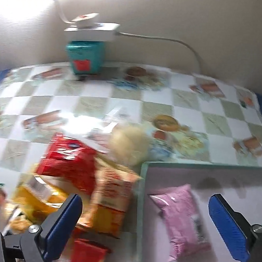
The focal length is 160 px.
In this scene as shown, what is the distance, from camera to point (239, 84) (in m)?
0.418

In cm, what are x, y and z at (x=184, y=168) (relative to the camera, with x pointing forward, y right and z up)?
(23.1, 8.2, -5.8)

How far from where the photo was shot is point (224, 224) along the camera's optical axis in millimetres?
74

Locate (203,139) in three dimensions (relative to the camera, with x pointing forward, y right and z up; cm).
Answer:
(28.4, 13.8, -1.5)

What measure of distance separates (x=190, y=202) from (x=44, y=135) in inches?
10.63

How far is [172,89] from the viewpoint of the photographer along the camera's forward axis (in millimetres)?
365

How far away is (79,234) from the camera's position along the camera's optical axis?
178 mm

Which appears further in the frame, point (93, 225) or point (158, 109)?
point (158, 109)

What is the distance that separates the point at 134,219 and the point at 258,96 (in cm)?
54.8

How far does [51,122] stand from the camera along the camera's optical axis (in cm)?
28.8

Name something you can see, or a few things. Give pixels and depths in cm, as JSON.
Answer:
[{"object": "lamp", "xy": [82, 22], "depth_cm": 27.6}, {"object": "pink packet", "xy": [181, 221], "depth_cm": 16.2}]

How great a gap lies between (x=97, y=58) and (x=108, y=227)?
34.8cm

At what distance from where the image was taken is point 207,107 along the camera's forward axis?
0.341 meters

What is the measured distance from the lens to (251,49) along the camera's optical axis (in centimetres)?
31.9

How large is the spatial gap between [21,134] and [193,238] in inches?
13.57

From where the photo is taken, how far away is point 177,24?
1.045 feet

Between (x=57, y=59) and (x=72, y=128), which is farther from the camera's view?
(x=57, y=59)

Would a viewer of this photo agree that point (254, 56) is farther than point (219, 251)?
Yes
